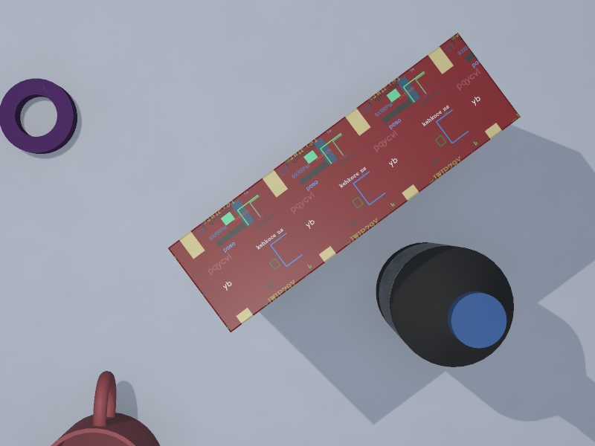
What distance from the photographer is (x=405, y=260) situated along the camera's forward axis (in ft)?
2.882

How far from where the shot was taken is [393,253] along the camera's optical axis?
1009 millimetres

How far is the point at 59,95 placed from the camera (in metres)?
0.993

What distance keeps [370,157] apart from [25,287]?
386 mm

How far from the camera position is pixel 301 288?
39.83 inches

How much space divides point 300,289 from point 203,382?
10.4 centimetres

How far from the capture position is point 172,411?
101.2 cm

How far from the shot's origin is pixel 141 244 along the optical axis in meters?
1.012

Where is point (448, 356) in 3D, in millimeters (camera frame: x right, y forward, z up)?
(93, 807, -82)

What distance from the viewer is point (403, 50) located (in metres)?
1.012

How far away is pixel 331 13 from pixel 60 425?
38.1 centimetres

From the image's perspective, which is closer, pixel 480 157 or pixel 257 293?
pixel 257 293

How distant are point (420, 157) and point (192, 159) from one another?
319 mm

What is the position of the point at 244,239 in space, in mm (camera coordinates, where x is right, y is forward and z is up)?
(-30, 730, -9)

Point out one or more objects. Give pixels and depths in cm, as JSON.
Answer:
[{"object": "bottle", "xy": [445, 302], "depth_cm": 75.2}]

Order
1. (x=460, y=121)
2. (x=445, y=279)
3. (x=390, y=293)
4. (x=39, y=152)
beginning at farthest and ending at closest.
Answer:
(x=39, y=152)
(x=390, y=293)
(x=445, y=279)
(x=460, y=121)

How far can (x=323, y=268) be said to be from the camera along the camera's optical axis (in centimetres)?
101.2

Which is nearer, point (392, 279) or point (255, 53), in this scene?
point (392, 279)
